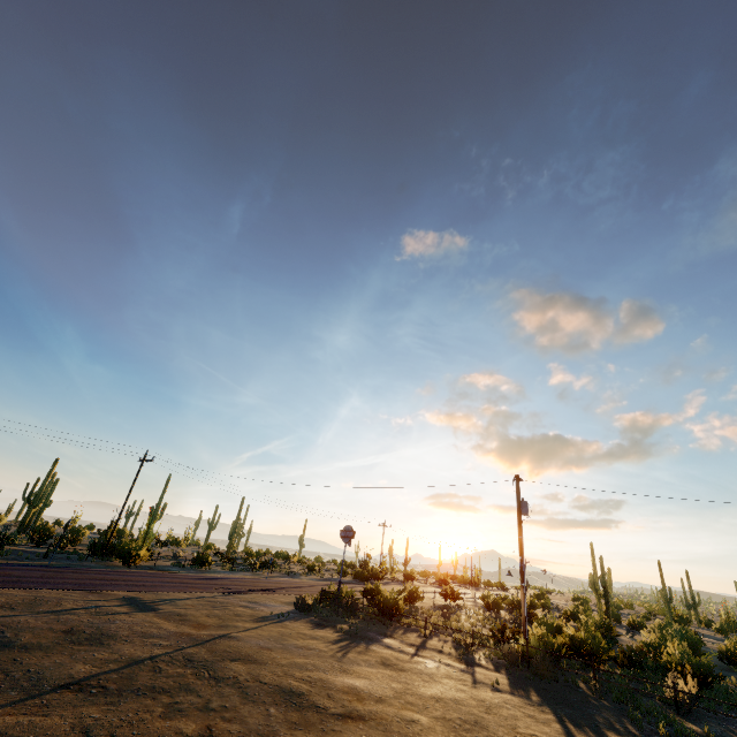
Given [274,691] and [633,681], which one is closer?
[274,691]

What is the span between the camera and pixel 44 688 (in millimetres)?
7570

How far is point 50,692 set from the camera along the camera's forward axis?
7.43 m

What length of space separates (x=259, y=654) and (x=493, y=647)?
1108 cm

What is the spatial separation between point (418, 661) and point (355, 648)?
2.40 metres

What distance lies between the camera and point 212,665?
10.1 meters

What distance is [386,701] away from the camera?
9.56 meters

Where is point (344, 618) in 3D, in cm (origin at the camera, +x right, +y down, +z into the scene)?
(-128, 1356, 1995)

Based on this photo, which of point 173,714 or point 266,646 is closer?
point 173,714

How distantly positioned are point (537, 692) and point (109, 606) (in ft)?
52.6

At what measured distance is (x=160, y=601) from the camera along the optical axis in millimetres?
16641

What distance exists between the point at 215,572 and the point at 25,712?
29.1 metres

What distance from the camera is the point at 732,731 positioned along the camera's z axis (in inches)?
467

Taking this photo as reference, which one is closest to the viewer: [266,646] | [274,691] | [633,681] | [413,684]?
[274,691]

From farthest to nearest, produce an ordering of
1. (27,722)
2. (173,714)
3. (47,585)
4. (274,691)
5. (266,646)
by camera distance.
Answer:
(47,585), (266,646), (274,691), (173,714), (27,722)

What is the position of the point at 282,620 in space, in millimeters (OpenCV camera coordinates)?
(-3940, 11554, 16922)

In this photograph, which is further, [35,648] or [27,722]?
[35,648]

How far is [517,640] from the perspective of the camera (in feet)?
64.5

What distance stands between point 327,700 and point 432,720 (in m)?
2.59

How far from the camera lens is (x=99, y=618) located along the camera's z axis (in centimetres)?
1235

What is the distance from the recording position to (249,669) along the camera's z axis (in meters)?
10.1

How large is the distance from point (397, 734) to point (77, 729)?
240 inches

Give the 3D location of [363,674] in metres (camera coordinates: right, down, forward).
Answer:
(-0.16, 9.39, 11.32)
